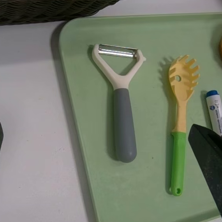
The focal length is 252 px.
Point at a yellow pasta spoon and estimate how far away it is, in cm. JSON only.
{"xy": [179, 121], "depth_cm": 30.6}
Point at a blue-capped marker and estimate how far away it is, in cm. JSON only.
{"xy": [216, 114], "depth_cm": 32.1}
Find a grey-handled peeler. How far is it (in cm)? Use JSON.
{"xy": [122, 109], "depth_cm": 28.6}
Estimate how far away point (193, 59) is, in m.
0.33
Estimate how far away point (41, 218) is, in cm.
26.3
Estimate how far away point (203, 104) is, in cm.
33.7
